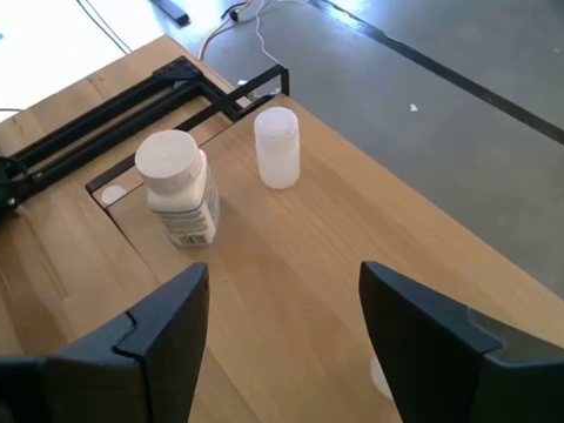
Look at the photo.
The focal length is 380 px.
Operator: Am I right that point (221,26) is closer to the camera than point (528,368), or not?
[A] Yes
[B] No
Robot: B
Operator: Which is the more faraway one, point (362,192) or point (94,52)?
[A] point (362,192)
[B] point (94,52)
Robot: B
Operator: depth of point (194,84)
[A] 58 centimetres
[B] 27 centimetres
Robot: A
